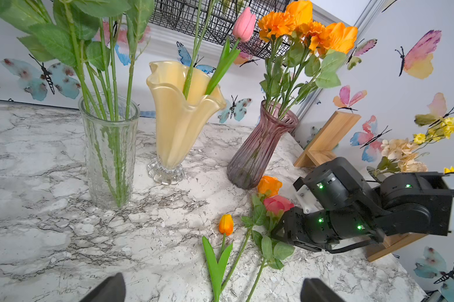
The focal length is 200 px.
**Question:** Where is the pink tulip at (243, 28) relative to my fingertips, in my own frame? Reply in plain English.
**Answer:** The fingertips will meet the pink tulip at (243, 28) after a gripper-frame move of 5.3 centimeters right, 14.7 centimeters up and 34.0 centimeters forward.

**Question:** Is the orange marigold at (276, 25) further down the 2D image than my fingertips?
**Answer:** No.

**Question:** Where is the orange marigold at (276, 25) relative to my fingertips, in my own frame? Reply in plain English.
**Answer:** The fingertips will meet the orange marigold at (276, 25) after a gripper-frame move of 12.3 centimeters right, 16.0 centimeters up and 39.3 centimeters forward.

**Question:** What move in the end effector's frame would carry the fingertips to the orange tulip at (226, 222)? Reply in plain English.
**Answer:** The hand-frame displacement from the fingertips to the orange tulip at (226, 222) is 3.0 centimeters right, 18.7 centimeters down and 27.2 centimeters forward.

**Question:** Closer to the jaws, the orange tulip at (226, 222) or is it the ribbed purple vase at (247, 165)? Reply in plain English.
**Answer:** Given the orange tulip at (226, 222) and the ribbed purple vase at (247, 165), the closer one to the gripper is the orange tulip.

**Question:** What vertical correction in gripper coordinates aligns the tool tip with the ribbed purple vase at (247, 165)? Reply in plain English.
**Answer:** The gripper's vertical error to the ribbed purple vase at (247, 165), expressed in its own frame, is 12.2 centimeters down.

